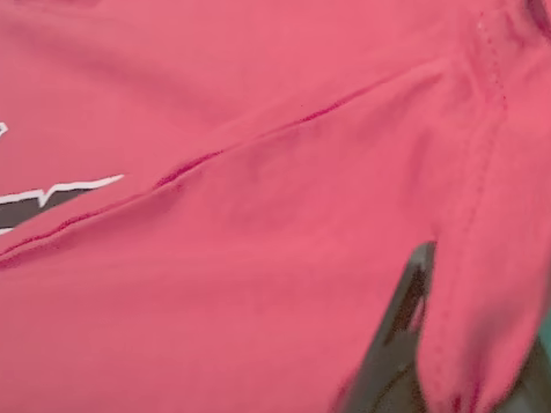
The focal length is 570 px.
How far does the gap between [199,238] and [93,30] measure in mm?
124

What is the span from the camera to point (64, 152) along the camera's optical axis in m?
0.22

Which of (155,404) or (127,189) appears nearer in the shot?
(155,404)

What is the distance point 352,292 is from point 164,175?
0.237 ft

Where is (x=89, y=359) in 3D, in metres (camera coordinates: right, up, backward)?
(-0.044, -0.038, -0.159)

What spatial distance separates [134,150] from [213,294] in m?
0.07

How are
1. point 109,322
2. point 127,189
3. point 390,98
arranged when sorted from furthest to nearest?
point 127,189
point 109,322
point 390,98

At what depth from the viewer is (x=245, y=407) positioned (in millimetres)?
132

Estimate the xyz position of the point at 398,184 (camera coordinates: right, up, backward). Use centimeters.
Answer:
(2.8, 0.5, -13.3)

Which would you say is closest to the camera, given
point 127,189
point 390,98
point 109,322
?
point 390,98

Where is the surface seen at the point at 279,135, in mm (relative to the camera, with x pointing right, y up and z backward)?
(1, 19, -159)

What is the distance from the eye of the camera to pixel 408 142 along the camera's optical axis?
135mm

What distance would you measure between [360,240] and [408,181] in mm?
18

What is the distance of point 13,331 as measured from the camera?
177 mm

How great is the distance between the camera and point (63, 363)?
16.2cm

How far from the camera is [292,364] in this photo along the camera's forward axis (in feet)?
0.42

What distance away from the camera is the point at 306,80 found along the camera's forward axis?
17.3 cm

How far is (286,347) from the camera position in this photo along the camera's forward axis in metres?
0.13

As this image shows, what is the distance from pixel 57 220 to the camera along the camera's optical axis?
19.6cm

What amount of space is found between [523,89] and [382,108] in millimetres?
38

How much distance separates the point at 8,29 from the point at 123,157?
127mm

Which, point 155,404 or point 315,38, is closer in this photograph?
point 155,404

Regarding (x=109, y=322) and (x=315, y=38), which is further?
(x=315, y=38)
